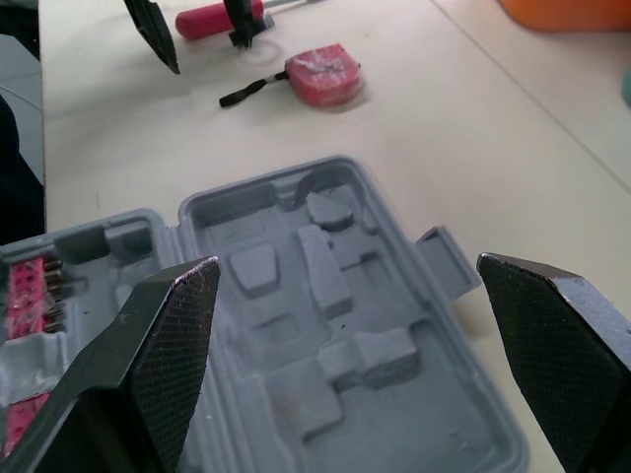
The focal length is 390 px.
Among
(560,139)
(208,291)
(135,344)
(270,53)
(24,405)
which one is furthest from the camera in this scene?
(270,53)

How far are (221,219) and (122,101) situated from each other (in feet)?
0.518

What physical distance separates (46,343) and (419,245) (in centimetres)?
20.4

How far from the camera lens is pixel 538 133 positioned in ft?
1.016

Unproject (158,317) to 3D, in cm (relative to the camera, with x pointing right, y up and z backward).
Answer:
(-2.7, -1.4, -6.6)

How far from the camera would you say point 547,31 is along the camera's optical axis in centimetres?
37.8

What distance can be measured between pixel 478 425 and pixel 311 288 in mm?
106

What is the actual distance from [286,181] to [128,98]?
0.173m

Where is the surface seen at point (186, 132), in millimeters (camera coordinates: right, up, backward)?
(-102, 82, -297)

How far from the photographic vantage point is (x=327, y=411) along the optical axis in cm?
18.4

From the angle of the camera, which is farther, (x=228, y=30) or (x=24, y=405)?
(x=228, y=30)

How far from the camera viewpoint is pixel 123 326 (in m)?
0.064

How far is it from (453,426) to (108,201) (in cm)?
24.8

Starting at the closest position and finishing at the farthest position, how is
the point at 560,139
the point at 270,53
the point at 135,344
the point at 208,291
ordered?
the point at 135,344 → the point at 208,291 → the point at 560,139 → the point at 270,53

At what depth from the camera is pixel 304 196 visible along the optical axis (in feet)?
0.837

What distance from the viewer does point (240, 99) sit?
0.317 meters

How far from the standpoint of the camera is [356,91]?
0.318m

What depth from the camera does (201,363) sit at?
8.6 cm

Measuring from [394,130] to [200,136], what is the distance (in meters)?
0.152

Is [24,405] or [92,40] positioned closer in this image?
[24,405]

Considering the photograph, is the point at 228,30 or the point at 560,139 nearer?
the point at 560,139

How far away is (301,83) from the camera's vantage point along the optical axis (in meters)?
0.311

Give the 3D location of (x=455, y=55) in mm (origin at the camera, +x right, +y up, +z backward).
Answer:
(132, 175, -366)
